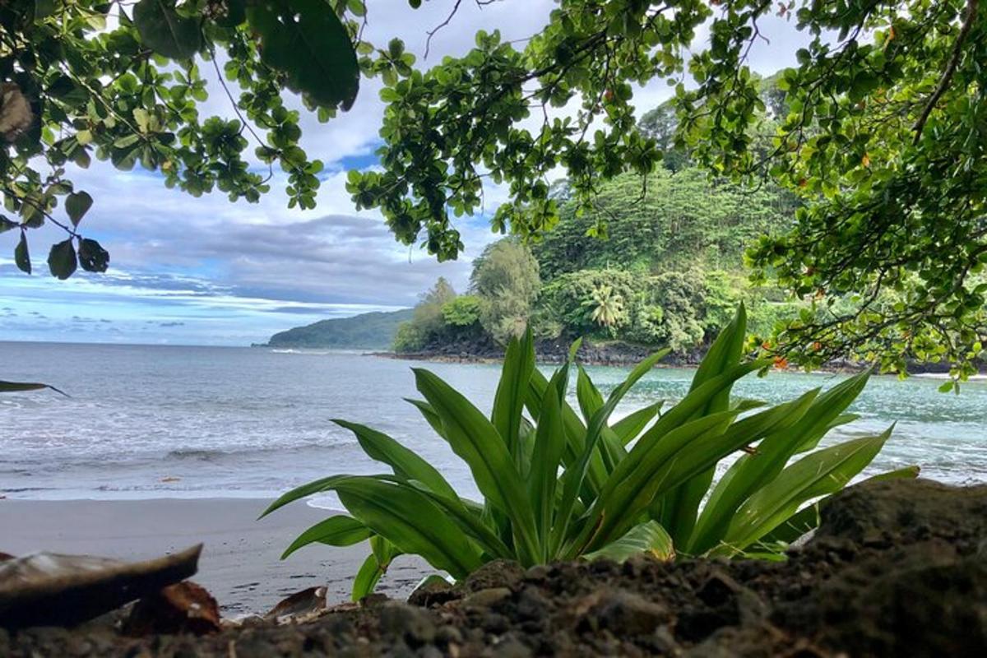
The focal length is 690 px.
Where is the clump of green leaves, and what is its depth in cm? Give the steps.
Pixel: (595, 470)
Endpoints: (270, 509), (887, 435)
Size in pixels = √((887 − 270)² + (509 − 435)²) = 621 px
Physical size ≈ 119.5 cm
Distance from the camera = focal length × physical size / size in pixels = 690 × 119.5 / 621 = 132.8 cm
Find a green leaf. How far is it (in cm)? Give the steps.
Pixel: (720, 402)
Endpoints: (675, 540), (742, 304)
Size in pixels = √((742 − 675)² + (540 − 304)²) = 245 px
Physical size ≈ 48.2 cm
Distance from the camera = focal length × physical size / size in pixels = 690 × 48.2 / 245 = 135.7 cm
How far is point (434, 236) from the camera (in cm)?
154.9
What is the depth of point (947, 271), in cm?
157.5
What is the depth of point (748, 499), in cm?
133.4
